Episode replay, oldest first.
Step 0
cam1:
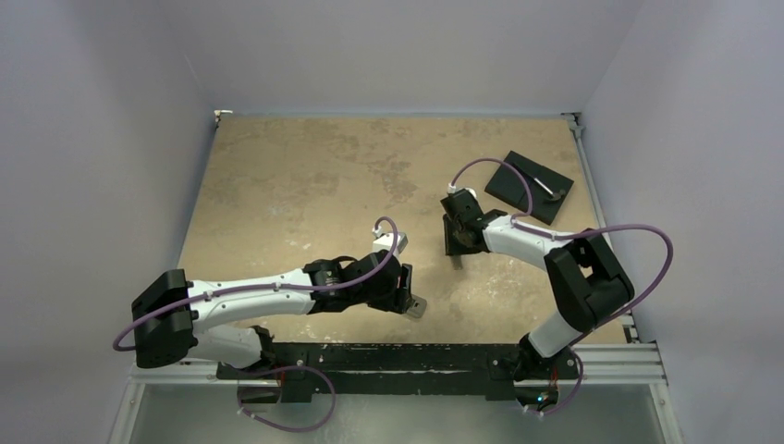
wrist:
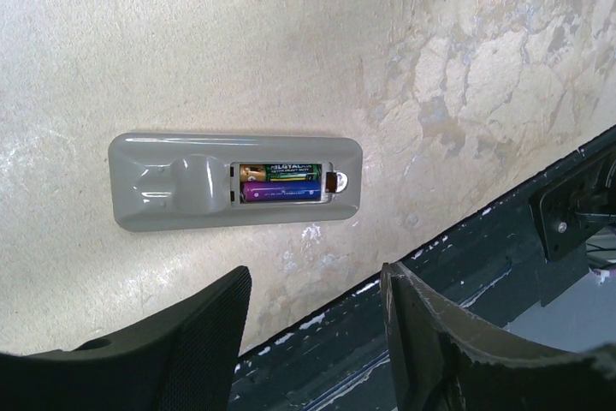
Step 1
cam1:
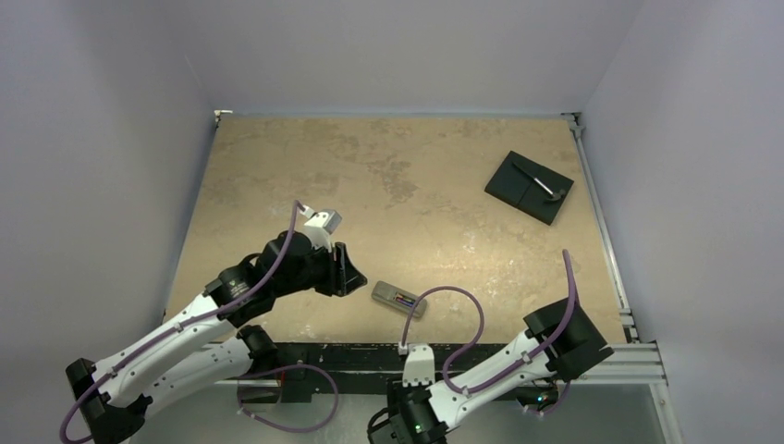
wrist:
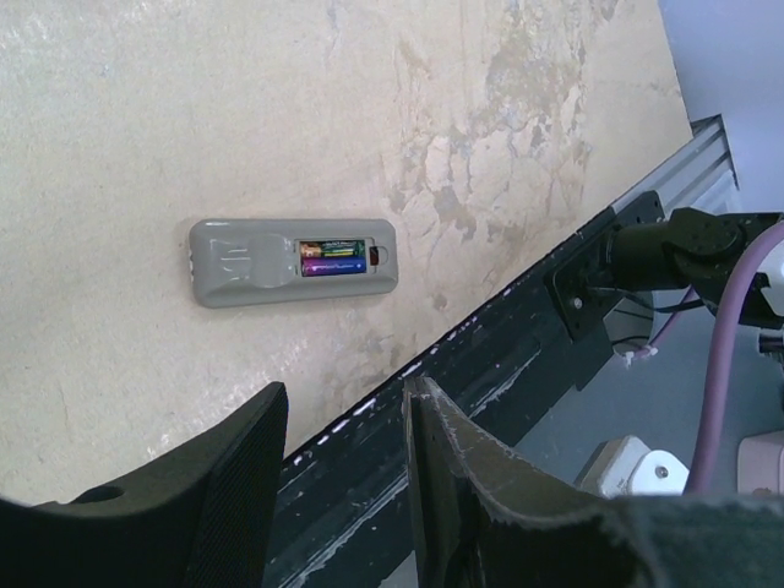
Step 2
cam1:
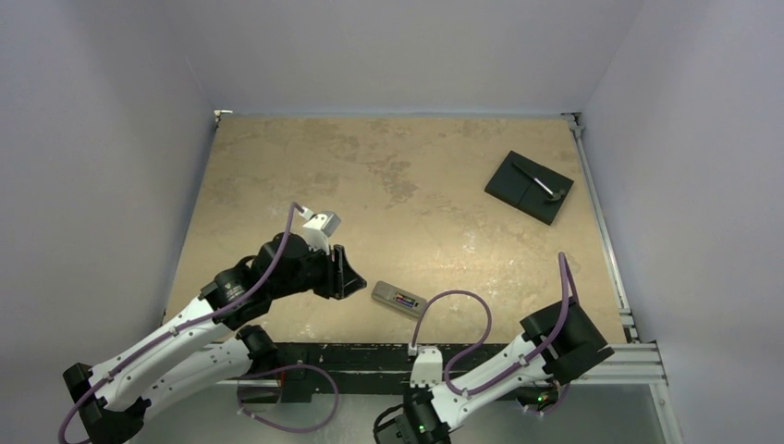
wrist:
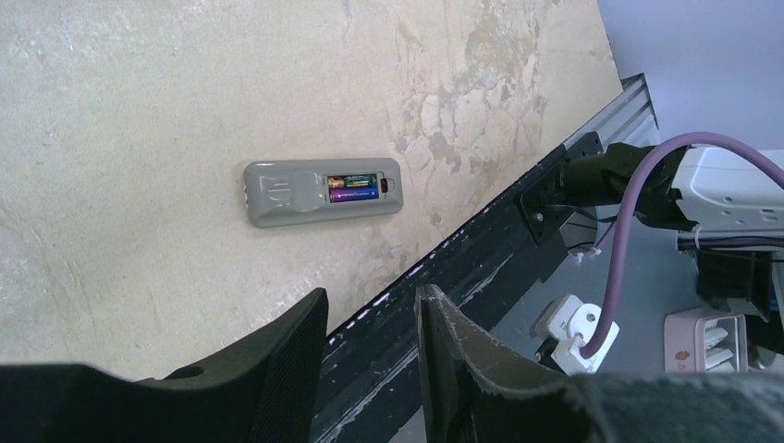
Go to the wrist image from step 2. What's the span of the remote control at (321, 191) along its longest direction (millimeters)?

Approx. 129 mm.

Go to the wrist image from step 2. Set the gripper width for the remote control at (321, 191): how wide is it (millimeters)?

Approx. 47 mm.

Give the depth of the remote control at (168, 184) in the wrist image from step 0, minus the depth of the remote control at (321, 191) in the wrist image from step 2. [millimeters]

-126 mm.

